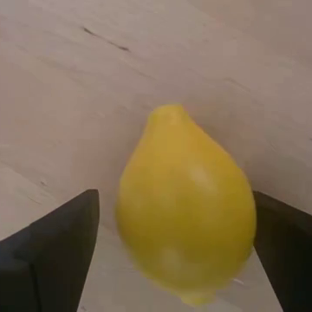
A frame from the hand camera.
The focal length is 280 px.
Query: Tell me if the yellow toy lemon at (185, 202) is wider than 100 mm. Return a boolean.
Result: False
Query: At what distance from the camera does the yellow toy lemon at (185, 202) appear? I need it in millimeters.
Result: Around 76 mm
